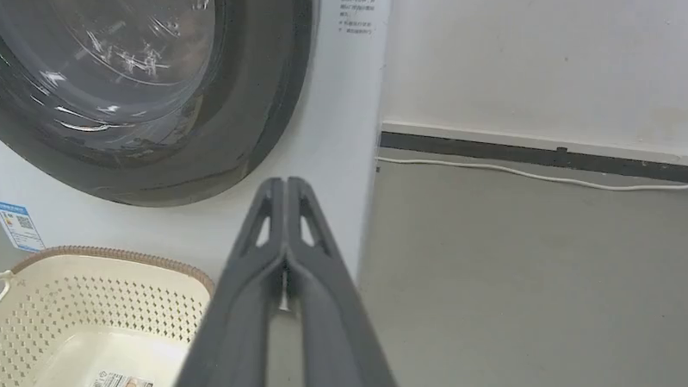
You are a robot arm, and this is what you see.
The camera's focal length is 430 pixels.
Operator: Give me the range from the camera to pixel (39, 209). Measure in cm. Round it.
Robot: about 59 cm
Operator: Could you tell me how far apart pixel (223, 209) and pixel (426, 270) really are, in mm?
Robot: about 394 mm
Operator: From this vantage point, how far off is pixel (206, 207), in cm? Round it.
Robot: about 53 cm
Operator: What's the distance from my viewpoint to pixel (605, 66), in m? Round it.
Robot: about 0.88 m
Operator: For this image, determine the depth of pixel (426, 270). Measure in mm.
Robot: about 767 mm
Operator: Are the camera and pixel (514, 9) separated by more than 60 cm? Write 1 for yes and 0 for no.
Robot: 1
